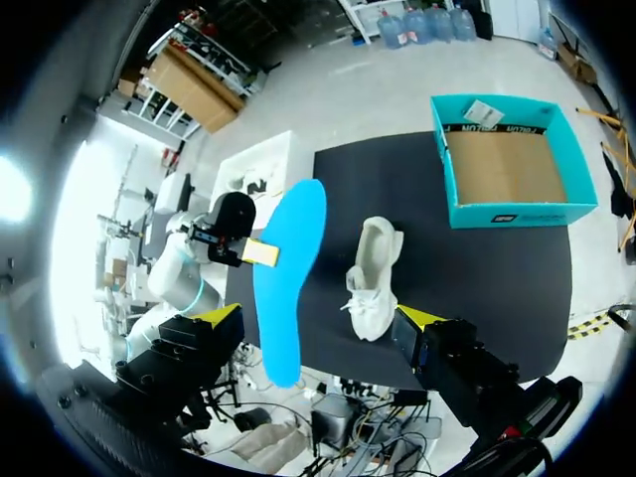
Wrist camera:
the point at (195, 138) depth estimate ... 3740 mm
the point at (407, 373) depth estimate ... 407 mm
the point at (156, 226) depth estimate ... 1580 mm
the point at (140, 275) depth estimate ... 2552 mm
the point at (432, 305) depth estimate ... 424 mm
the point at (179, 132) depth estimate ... 3705 mm
